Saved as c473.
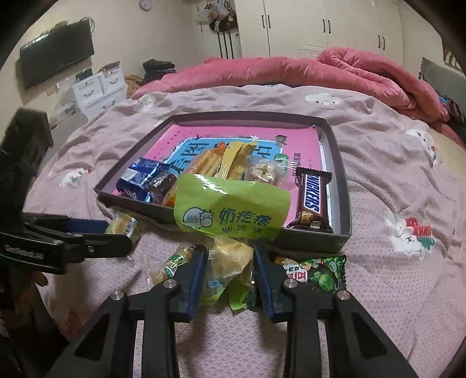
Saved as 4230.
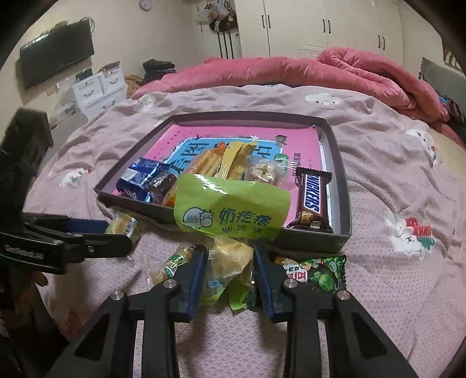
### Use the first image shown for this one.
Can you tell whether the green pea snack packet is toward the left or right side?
Right

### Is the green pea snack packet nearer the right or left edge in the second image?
Right

